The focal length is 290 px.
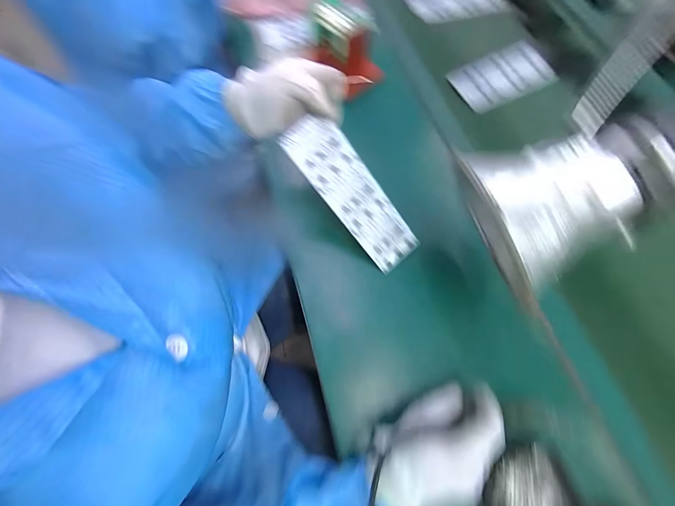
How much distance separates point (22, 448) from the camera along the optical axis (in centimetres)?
15.1

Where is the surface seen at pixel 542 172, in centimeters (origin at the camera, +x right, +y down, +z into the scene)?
(18.4, -7.2, 25.9)

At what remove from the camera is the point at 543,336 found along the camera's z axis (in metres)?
0.36

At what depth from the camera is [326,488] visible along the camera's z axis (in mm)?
279

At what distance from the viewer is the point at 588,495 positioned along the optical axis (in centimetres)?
30.8

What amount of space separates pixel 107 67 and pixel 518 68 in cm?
78.2

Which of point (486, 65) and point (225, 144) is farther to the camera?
point (486, 65)

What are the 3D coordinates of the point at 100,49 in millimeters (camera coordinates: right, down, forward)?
(-427, -366, 519)

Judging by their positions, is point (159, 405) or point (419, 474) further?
point (419, 474)

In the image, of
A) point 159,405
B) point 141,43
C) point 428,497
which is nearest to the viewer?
point 159,405

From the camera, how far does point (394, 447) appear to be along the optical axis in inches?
10.82

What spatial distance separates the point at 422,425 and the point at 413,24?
2.514ft

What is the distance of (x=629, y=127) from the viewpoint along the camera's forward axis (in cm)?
23.1

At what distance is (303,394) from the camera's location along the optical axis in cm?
46.3

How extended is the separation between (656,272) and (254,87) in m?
0.57

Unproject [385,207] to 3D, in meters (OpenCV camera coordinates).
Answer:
(0.063, -0.060, 0.382)

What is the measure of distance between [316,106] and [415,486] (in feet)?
1.29

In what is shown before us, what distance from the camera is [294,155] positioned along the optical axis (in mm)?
339

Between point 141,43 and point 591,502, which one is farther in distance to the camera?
point 141,43

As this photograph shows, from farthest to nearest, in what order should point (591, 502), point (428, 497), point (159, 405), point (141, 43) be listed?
1. point (141, 43)
2. point (591, 502)
3. point (428, 497)
4. point (159, 405)

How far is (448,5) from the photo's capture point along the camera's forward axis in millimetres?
632

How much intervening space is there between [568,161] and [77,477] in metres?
0.42

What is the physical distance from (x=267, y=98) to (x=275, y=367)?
1.420 feet
